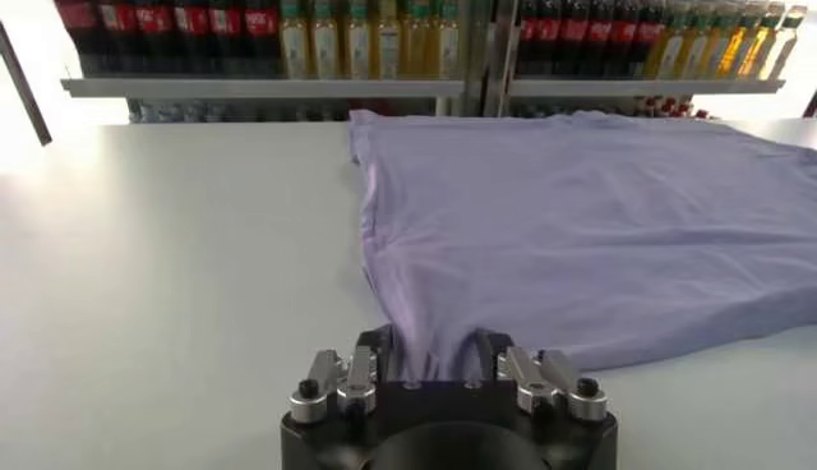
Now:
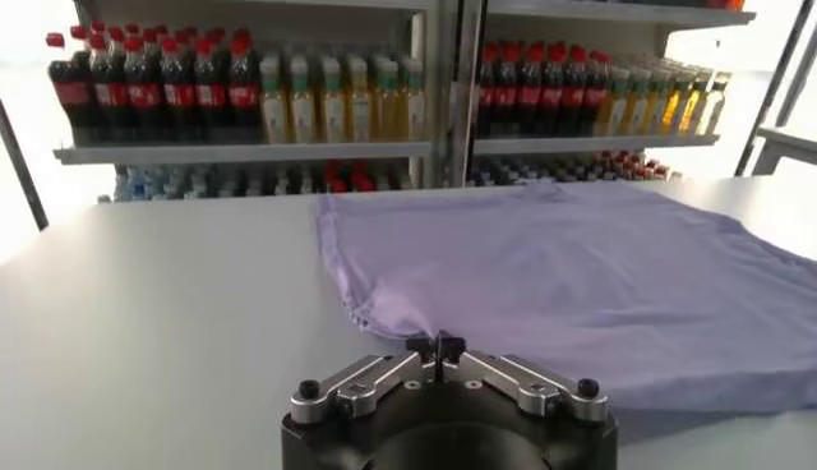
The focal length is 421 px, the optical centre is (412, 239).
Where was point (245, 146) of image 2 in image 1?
[263, 80]
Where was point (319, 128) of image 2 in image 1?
[343, 62]
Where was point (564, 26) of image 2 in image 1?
out of view
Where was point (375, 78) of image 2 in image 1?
[405, 6]
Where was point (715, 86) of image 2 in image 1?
[787, 22]
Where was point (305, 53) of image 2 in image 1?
out of view
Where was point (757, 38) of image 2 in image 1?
out of view
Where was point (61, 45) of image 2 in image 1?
out of view
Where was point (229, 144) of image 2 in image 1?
[246, 78]
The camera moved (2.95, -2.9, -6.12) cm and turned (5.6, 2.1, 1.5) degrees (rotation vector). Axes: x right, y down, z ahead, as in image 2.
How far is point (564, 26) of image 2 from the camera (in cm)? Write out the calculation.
In image 1: out of view, so can't triangulate
Depth ≈ 143.7 cm
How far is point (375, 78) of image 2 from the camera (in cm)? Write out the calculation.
In image 1: (405, 6)
Lens distortion: small
Corrected for the turn = (405, 6) rotated by (-5.6, -2.1, -1.5) degrees = (385, 57)
Parallax in y = 57 − 78 = -21 px
Pixels from centre = 57 − 239 = -182 px
Depth = (focal length × move down − pixels from centre × move ahead) ÷ parallax = (421 × (-2.9) − (-182) × (-6.12)) ÷ (-21) = (-1220.9 − 1113.84) ÷ (-21) = -2334.74 ÷ (-21) = 111.2 cm
